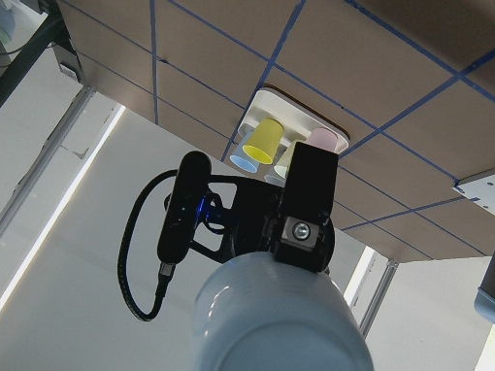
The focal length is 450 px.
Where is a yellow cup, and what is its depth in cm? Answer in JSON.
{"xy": [261, 148], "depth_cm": 101.8}
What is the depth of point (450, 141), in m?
0.78
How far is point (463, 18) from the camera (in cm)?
53.6
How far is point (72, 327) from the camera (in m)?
2.38
